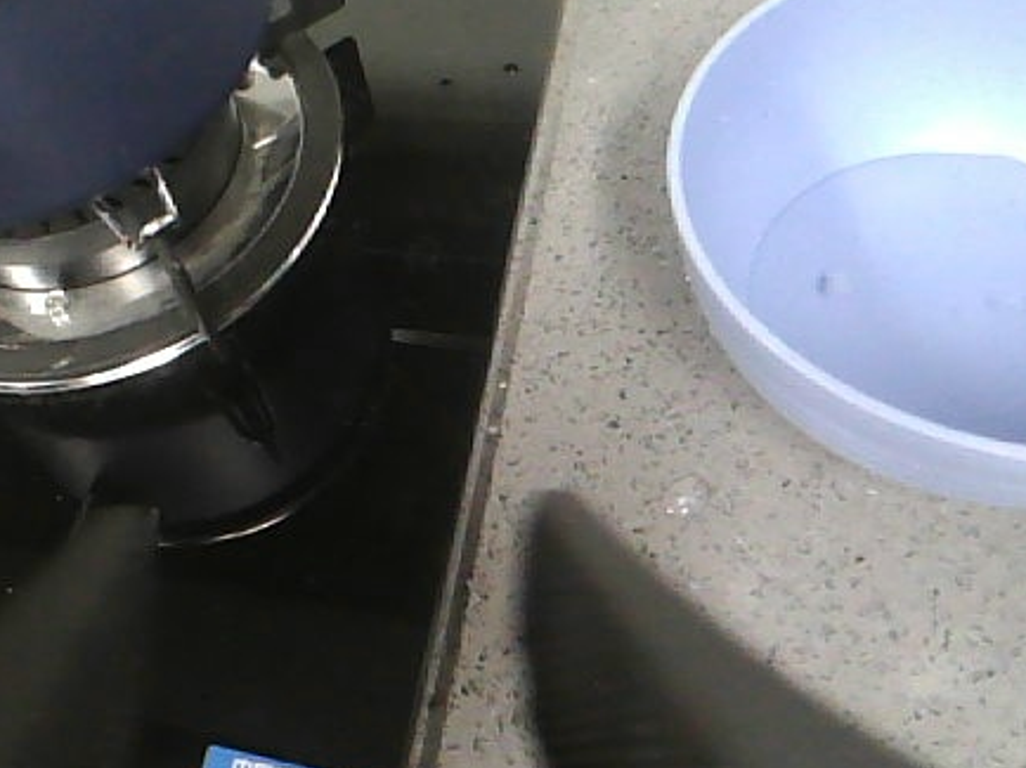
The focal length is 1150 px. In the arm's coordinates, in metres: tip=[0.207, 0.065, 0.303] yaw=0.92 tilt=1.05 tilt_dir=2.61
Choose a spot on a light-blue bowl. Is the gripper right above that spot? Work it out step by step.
Light-blue bowl: pixel (901, 211)
Spot straight below the gripper: below the picture
Error right in the picture ≈ 0.129 m
Error up in the picture ≈ 0.167 m
Picture right, in the arm's axes = (cos(yaw), sin(yaw)) = (cos(0.92), sin(0.92)) = (0.606, 0.796)
Picture up, in the arm's axes = (-sin(yaw), cos(yaw)) = (-0.796, 0.606)
Move = error right * picture right + error up * picture up = 0.129 * (0.606, 0.796) + 0.167 * (-0.796, 0.606) = (-0.055, 0.204) m
Goal = tip + move = (0.207, 0.065) + (-0.055, 0.204) = (0.152, 0.269) m
Length of the move = sqrt((-0.055)^2 + 0.204^2) = 0.211 m
Lined up (within 0.02 m)? 0.211 >= 0.02, so no
